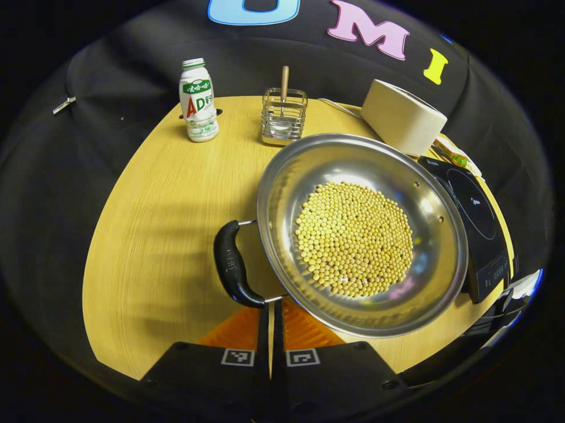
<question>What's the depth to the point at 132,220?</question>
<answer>~20.5 cm</answer>
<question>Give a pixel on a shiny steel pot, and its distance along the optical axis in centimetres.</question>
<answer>362,235, 22.7 cm</answer>
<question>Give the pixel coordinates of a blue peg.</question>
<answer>not in the image</answer>
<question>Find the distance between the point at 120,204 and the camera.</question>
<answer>~21.4 cm</answer>
